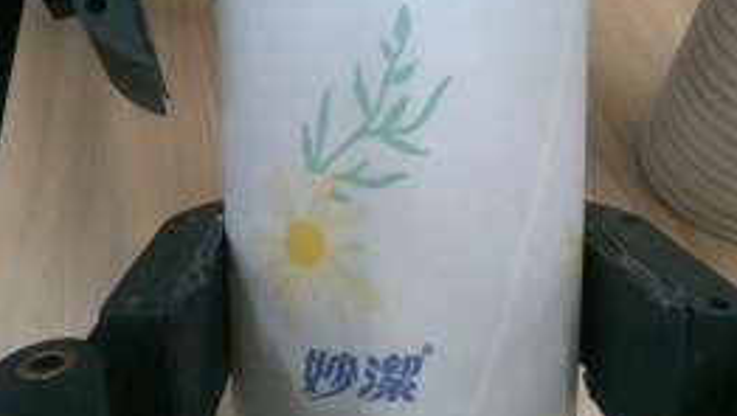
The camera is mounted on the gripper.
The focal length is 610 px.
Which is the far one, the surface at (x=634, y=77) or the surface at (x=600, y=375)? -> The surface at (x=634, y=77)
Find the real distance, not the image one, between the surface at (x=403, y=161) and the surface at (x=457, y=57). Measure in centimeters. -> 1.4 centimeters
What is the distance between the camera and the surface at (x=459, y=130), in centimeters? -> 7.4 centimeters
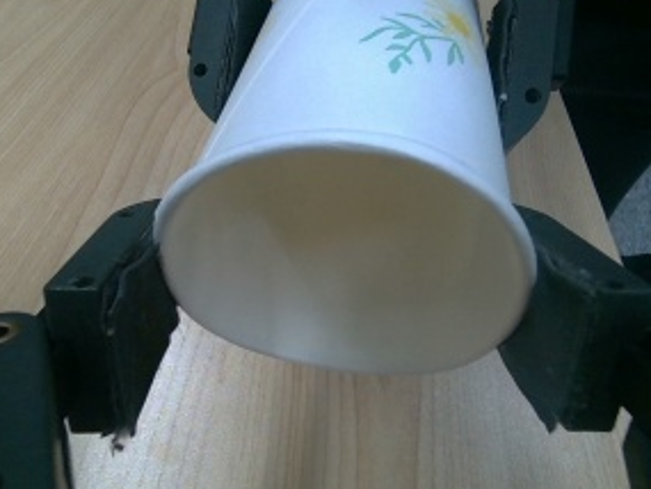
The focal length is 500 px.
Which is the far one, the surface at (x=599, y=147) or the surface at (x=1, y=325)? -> The surface at (x=599, y=147)
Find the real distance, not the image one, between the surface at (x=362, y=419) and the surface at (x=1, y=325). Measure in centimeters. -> 12.7 centimeters
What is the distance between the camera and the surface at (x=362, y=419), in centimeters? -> 16.6 centimeters
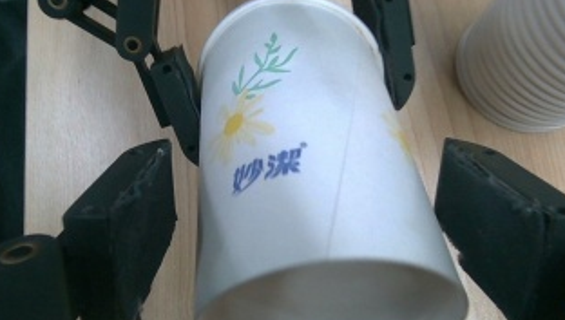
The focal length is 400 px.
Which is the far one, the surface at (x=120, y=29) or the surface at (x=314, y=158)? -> The surface at (x=120, y=29)
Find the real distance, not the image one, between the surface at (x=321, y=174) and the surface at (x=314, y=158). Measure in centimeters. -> 0.3 centimeters
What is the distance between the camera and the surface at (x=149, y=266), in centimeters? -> 8.0 centimeters
